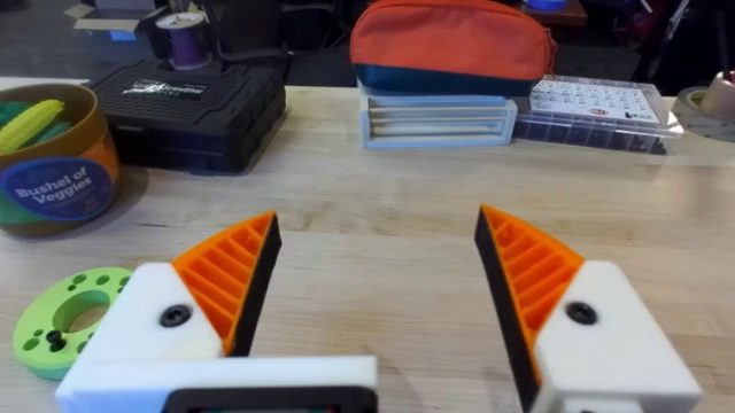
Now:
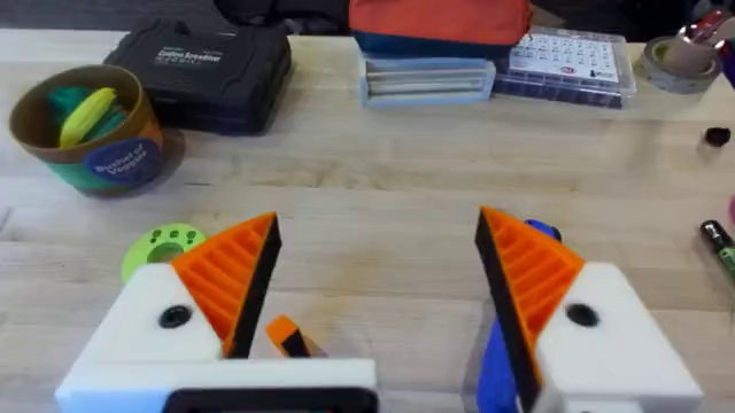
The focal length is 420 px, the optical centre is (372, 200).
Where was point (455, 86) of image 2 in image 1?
[470, 127]
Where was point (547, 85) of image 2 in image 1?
[577, 126]
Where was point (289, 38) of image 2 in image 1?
[286, 87]
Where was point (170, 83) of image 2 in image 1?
[139, 110]
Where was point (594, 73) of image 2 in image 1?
[629, 115]
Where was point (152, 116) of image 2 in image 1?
[107, 142]
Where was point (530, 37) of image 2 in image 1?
[549, 83]
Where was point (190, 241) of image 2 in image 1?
[120, 289]
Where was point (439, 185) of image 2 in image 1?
[458, 231]
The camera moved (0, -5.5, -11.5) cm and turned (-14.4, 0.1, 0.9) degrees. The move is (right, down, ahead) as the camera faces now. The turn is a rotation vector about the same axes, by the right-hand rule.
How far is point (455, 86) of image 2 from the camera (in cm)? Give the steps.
In image 1: (470, 127)
Lens distortion: small
With the camera's turn undone = (470, 127) rotated by (14.4, -0.1, -0.9) degrees = (475, 9)
Disparity in y = 9 - 86 = -77 px
Pixels from centre = 9 - 200 = -191 px
Depth = (focal length * move down - pixels from centre * move ahead) / disparity = (420 * (-5.5) - (-191) * (-11.5)) / (-77) = (-2310 - 2196.5) / (-77) = -4506.5 / (-77) = 58.5 cm
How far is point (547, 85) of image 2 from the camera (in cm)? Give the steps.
In image 1: (577, 126)
Lens distortion: small
With the camera's turn undone = (577, 126) rotated by (14.4, -0.1, -0.9) degrees = (591, 6)
Disparity in y = 6 - 85 = -79 px
Pixels from centre = 6 - 200 = -194 px
Depth = (focal length * move down - pixels from centre * move ahead) / disparity = (420 * (-5.5) - (-194) * (-11.5)) / (-79) = (-2310 - 2231) / (-79) = -4541 / (-79) = 57.5 cm
